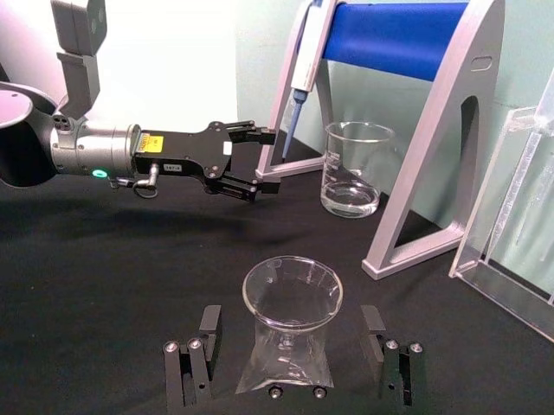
Give the depth of pixel 351,350 relative to the camera.
[a] 21.1 inches
[b] 38.3 inches
[c] 11.7 inches
c
Which is at a greater distance from the camera, pixel 379,112 or pixel 423,24?
[a] pixel 423,24
[b] pixel 379,112
b
Do you think pixel 221,201 or pixel 188,104 is closer to the camera?
[a] pixel 188,104
[b] pixel 221,201
b
Give me the depth of pixel 461,344.
[a] 12.0 inches
[b] 5.8 inches
a
Estimate the distance between the camera and pixel 92,39.
[a] 15.2 inches
[b] 23.9 inches
[c] 37.6 inches
[d] 9.7 inches
d
Q: distance between pixel 379,112 and pixel 188,104?
[a] 113.6 inches
[b] 55.3 inches
[c] 26.9 inches
c
